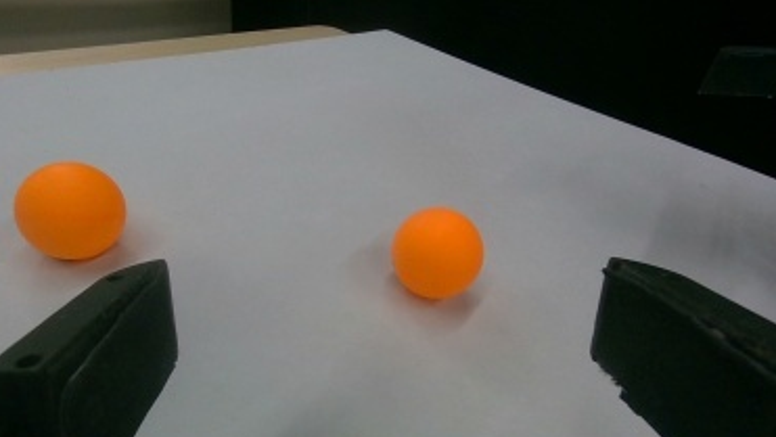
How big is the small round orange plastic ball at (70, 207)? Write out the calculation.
True size ≈ 3.8 cm
Edge pixels: (70, 162), (70, 258)
Size in pixels = 258 − 162 = 96 px
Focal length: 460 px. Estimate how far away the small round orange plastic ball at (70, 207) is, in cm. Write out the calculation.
Depth = focal length × true size ÷ size in pixels = 460 × 3.8 ÷ 96 = 18.2 cm
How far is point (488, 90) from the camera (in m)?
0.453
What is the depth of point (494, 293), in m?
0.218
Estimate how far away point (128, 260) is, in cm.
19.6
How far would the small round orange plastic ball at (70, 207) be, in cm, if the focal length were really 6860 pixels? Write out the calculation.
Depth = focal length × true size ÷ size in pixels = 6860 × 3.8 ÷ 96 = 271.5 cm
